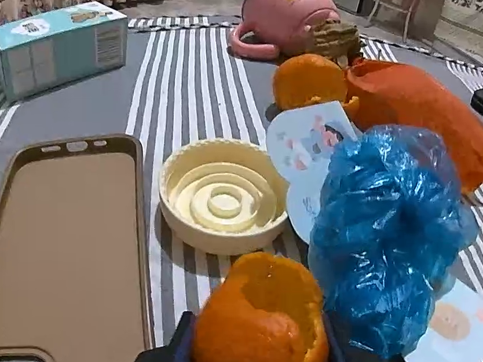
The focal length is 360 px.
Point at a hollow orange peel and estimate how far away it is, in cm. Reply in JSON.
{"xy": [261, 340], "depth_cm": 9.3}
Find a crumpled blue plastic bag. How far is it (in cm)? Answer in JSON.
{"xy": [385, 236], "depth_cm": 12.3}
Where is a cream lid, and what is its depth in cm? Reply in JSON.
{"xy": [223, 204], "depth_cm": 16.4}
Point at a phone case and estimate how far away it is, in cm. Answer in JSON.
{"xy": [67, 264], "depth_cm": 13.3}
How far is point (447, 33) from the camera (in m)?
1.726
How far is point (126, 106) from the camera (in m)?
0.219
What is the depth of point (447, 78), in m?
0.349
